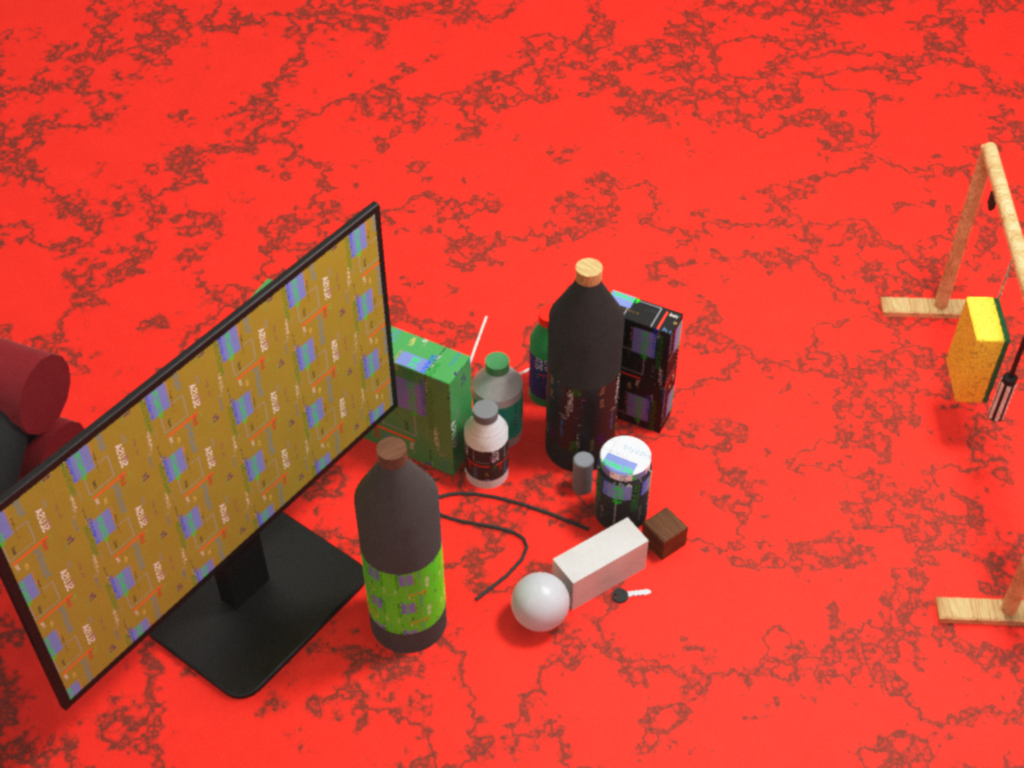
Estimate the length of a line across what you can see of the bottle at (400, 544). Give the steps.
Physical span ≈ 8.5 cm
Opposite edges: (360, 547), (441, 542)
Span in pixels = sqrt((441 - 360)^2 + (547 - 542)^2) = 81 px
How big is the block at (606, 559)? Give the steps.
Physical span ≈ 11.1 cm
Opposite edges: (564, 583), (645, 538)
Span in pixels = sqrt((645 - 564)^2 + (583 - 538)^2) = 93 px
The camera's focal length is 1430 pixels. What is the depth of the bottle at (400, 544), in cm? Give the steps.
Depth = focal length * physical span / span in pixels = 1430 * 8.5 / 81 = 150.1 cm
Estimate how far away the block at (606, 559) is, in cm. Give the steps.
Depth = focal length * physical span / span in pixels = 1430 * 11.1 / 93 = 170.7 cm
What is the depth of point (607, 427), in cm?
175.1
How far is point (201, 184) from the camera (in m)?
2.17
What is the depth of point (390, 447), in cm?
142.1
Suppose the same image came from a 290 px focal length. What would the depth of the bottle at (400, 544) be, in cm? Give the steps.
Depth = focal length * physical span / span in pixels = 290 * 8.5 / 81 = 30.4 cm
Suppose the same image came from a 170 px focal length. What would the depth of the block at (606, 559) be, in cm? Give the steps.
Depth = focal length * physical span / span in pixels = 170 * 11.1 / 93 = 20.3 cm
